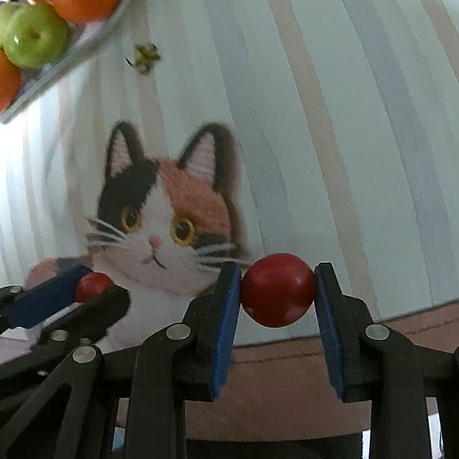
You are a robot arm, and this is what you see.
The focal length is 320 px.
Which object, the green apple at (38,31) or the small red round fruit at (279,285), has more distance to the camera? green apple
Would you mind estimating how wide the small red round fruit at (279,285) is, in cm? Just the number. 2.8
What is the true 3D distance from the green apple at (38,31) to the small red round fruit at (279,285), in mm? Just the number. 234
